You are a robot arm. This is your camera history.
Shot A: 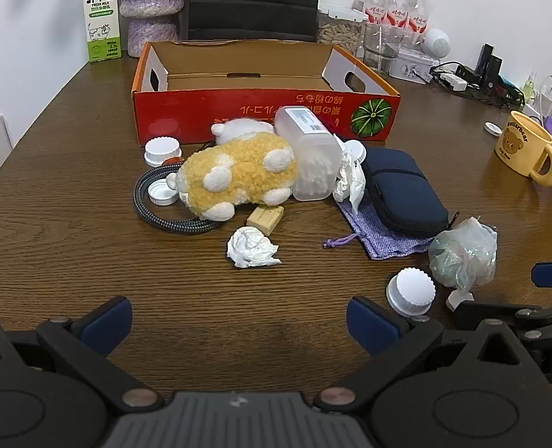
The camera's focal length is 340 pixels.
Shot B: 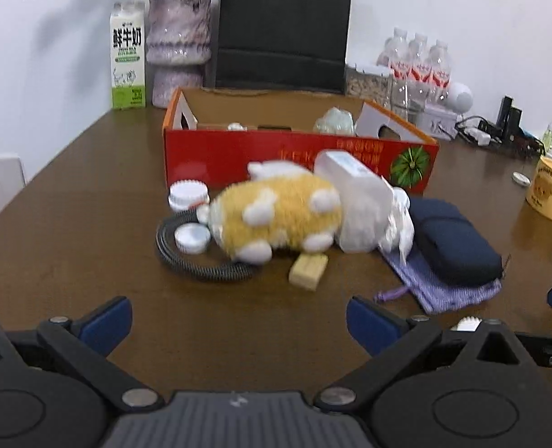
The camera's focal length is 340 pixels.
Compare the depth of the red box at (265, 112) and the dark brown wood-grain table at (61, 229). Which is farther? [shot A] the red box
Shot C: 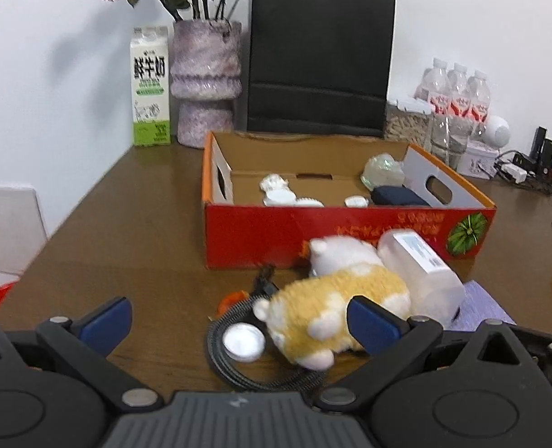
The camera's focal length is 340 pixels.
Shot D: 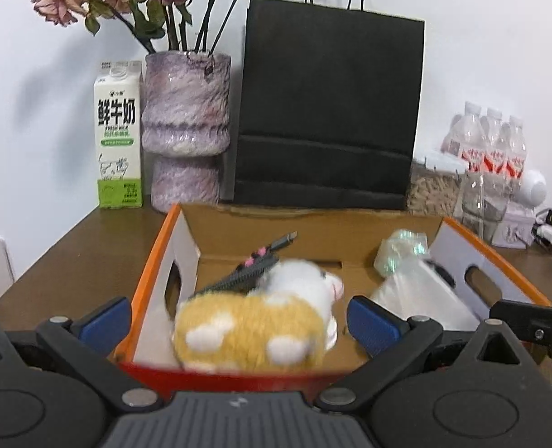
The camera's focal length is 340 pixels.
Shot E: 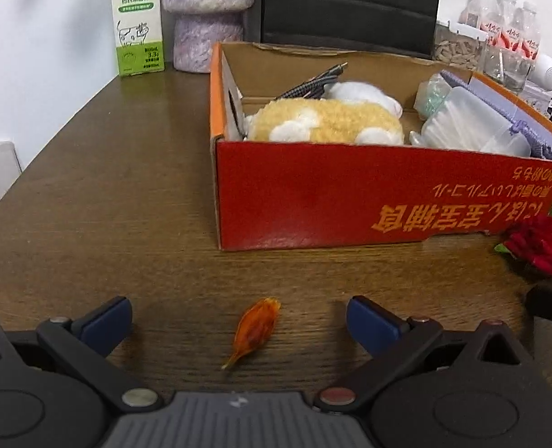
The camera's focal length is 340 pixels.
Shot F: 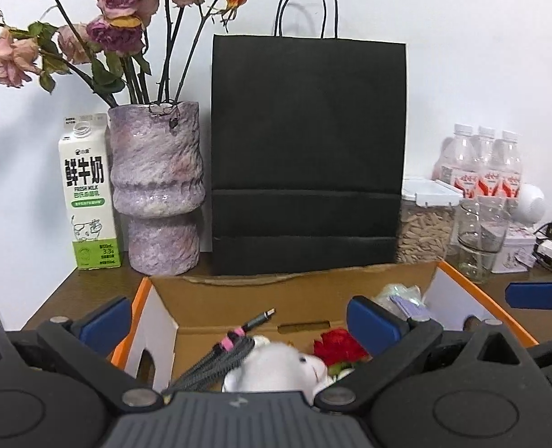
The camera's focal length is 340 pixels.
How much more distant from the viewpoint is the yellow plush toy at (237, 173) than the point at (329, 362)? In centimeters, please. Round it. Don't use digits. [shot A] five centimetres
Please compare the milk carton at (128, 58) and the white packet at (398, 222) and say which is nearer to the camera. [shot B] the white packet
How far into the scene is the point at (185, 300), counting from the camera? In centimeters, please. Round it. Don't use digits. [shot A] twenty-four centimetres
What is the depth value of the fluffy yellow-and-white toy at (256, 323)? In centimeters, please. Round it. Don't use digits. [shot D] twenty centimetres
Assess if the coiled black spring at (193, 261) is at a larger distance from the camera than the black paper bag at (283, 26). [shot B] no
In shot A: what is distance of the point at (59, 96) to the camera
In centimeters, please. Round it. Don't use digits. forty-six centimetres
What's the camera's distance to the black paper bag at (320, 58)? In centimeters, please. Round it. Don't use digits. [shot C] fifty-five centimetres
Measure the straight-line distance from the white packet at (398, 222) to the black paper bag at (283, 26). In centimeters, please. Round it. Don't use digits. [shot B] forty-nine centimetres
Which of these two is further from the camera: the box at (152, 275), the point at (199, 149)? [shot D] the point at (199, 149)
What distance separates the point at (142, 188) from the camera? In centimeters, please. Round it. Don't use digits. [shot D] fifty-two centimetres
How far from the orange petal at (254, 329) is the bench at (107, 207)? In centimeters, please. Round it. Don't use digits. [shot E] fourteen centimetres
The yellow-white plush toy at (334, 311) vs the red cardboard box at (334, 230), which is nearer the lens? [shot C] the yellow-white plush toy
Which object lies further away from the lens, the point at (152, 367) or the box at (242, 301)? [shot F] the box at (242, 301)
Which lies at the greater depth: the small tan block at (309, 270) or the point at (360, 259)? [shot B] the point at (360, 259)
